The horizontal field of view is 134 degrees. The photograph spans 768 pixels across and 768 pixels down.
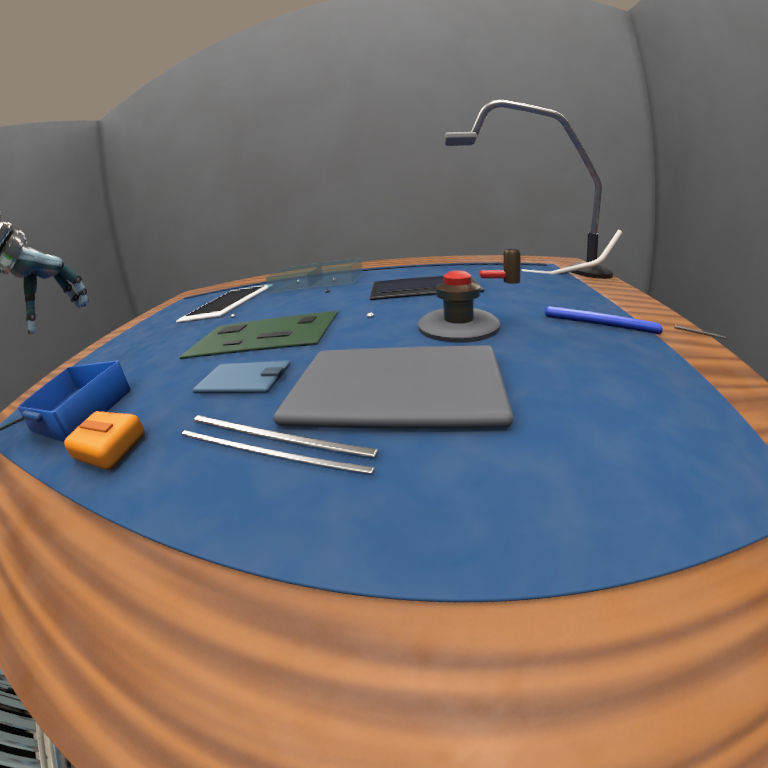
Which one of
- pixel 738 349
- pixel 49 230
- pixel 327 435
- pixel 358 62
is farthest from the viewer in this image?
pixel 49 230

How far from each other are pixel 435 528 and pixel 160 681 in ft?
0.536

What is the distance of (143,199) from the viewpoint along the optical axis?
117.5cm

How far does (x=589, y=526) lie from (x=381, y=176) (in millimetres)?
1256

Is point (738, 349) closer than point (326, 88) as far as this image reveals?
Yes

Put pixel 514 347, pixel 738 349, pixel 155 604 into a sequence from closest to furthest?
pixel 155 604 < pixel 514 347 < pixel 738 349

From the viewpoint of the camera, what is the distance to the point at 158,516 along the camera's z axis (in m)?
0.170

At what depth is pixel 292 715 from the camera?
0.257ft

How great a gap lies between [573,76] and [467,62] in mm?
414

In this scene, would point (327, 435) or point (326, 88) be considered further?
point (326, 88)

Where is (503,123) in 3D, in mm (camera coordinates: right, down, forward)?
(433, -944, 870)

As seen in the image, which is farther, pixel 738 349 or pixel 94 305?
pixel 94 305

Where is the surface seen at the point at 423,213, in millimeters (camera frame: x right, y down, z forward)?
(148, -638, 1109)

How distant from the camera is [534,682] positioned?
3.18 inches

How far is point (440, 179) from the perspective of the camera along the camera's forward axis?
1.030 metres

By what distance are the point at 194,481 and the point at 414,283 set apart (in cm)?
47.6

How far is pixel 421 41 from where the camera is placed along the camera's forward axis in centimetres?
72.9

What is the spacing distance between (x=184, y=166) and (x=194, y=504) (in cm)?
161.9

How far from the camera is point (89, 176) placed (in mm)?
1001

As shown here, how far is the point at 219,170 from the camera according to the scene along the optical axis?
109.1 centimetres

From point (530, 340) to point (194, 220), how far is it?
5.077ft

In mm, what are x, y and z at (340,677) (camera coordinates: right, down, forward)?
(-18, 119, 95)

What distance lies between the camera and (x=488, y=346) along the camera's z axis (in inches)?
11.96
